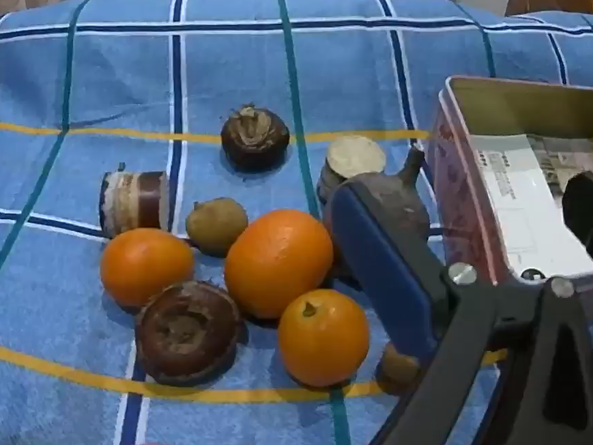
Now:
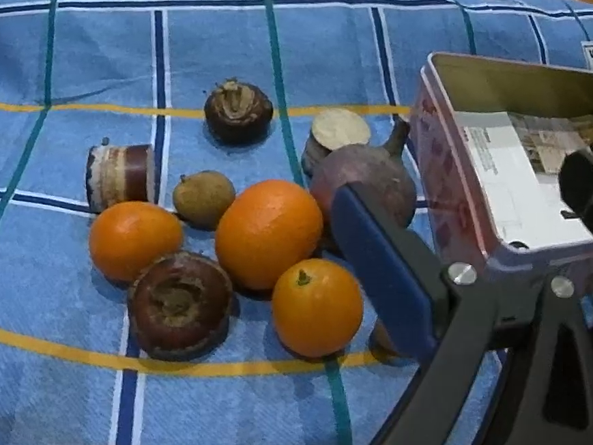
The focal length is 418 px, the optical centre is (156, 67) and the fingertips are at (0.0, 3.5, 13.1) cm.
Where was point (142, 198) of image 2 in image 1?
[155, 225]
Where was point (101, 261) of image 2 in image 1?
[111, 286]
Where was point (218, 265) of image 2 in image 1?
[226, 294]
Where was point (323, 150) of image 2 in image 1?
[337, 178]
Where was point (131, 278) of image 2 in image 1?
[139, 304]
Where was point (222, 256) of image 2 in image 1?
[230, 285]
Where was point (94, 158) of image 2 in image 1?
[108, 184]
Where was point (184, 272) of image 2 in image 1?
[191, 301]
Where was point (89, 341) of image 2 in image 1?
[97, 365]
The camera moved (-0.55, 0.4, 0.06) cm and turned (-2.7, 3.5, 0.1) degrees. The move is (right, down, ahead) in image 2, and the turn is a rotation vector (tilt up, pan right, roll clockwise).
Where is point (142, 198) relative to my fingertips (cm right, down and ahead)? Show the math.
Match in image 1: (155, 225)
Lens distortion: small
With the camera's turn undone = (155, 225) rotated by (2.7, -3.5, -0.1) degrees = (130, 203)
Disparity in x = 130 - 142 = -12 px
Pixels from centre = 130 - 156 = -26 px
Depth = (focal length * move right - pixels from centre * move ahead) / disparity = (418 * (-0.55) - (-26) * 0.06) / (-12) = (-229.9 - (-1.56)) / (-12) = -228.34 / (-12) = 19.0 cm
Right of the camera ≈ -0.6 cm
Down from the camera ≈ 6.2 cm
Offset = (right, down, depth) - fingertips = (-0.6, 6.2, 19.0) - (0.0, 3.5, 13.1) = (-0.6, 2.7, 5.9) cm
Is that point where the fingertips would close? no
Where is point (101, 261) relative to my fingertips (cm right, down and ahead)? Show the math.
Match in image 1: (111, 286)
Lens distortion: noticeable, but triangulation still works here
With the camera's turn undone = (111, 286) rotated by (2.7, -3.5, -0.1) degrees = (87, 263)
Disparity in x = 87 - 101 = -14 px
Pixels from centre = 87 - 156 = -69 px
Depth = (focal length * move right - pixels from centre * move ahead) / disparity = (418 * (-0.55) - (-69) * 0.06) / (-14) = (-229.9 - (-4.14)) / (-14) = -225.76 / (-14) = 16.1 cm
Right of the camera ≈ -2.3 cm
Down from the camera ≈ 8.2 cm
Offset = (right, down, depth) - fingertips = (-2.3, 8.2, 16.1) - (0.0, 3.5, 13.1) = (-2.3, 4.7, 3.0) cm
Is that point where the fingertips would close? no
